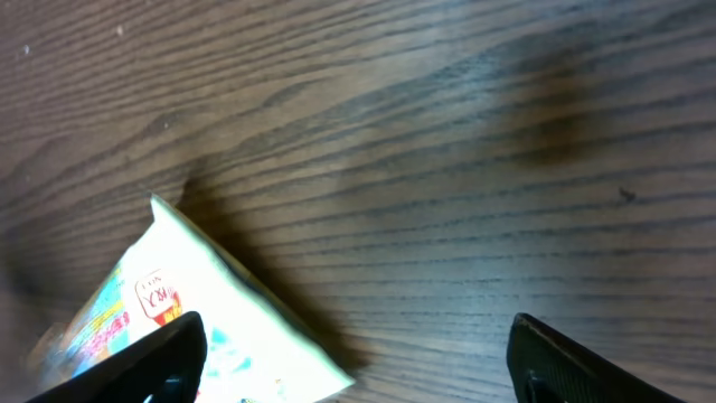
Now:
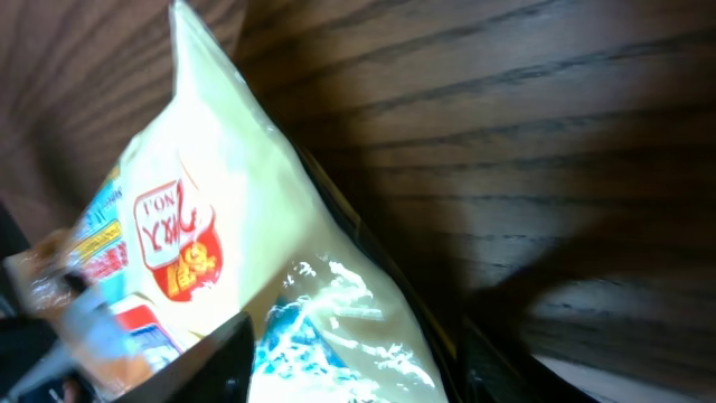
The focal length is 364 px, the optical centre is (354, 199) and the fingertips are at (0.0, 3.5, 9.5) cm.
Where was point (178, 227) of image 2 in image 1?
[166, 291]
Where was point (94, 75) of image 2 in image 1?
[85, 202]
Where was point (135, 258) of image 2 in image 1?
[138, 316]
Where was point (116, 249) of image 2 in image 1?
[120, 318]
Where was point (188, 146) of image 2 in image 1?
[167, 250]
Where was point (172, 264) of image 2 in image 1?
[167, 310]
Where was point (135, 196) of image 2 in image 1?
[135, 281]
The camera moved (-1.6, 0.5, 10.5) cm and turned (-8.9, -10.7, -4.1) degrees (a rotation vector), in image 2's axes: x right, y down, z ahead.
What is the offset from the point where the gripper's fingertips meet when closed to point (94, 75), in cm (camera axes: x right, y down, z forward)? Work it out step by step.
Match in image 1: (85, 202)
Lens distortion: small
Without the rotation = (85, 202) rotated by (8.9, 10.7, 4.1) degrees = (178, 132)
Parallax in x = 178 - 94 = 84 px
Pixels from centre = 178 - 354 = -176 px
Depth = (focal length * move right - pixels from centre * move ahead) / parallax = (364 * (-1.6) - (-176) * 10.5) / 84 = (-582.4 - (-1848)) / 84 = 1265.6 / 84 = 15.1 cm
Right of the camera = (x - centre x) * depth / focal length = (94 - 354) * 15.1 / 364 = -10.8 cm
Down from the camera = (y - centre y) * depth / focal length = (75 - 199) * 15.1 / 364 = -5.1 cm
Offset = (right, down, depth) - fingertips = (-10.8, -5.1, 15.1) - (0.0, 3.5, 9.5) = (-10.8, -8.6, 5.6) cm
If I closed now, would that point be between the fingertips? no
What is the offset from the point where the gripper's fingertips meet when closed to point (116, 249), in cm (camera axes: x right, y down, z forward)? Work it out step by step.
Match in image 1: (120, 318)
Lens distortion: small
Without the rotation = (120, 318) rotated by (8.9, 10.7, 4.1) degrees = (207, 237)
Parallax in x = 207 - 116 = 91 px
Pixels from centre = 207 - 354 = -147 px
Depth = (focal length * move right - pixels from centre * move ahead) / parallax = (364 * (-1.6) - (-147) * 10.5) / 91 = (-582.4 - (-1543.5)) / 91 = 961.1 / 91 = 10.6 cm
Right of the camera = (x - centre x) * depth / focal length = (116 - 354) * 10.6 / 364 = -6.9 cm
Down from the camera = (y - centre y) * depth / focal length = (249 - 199) * 10.6 / 364 = 1.5 cm
Offset = (right, down, depth) - fingertips = (-6.9, 1.5, 10.6) - (0.0, 3.5, 9.5) = (-6.9, -2.0, 1.1) cm
If I closed now, would that point be between the fingertips? no
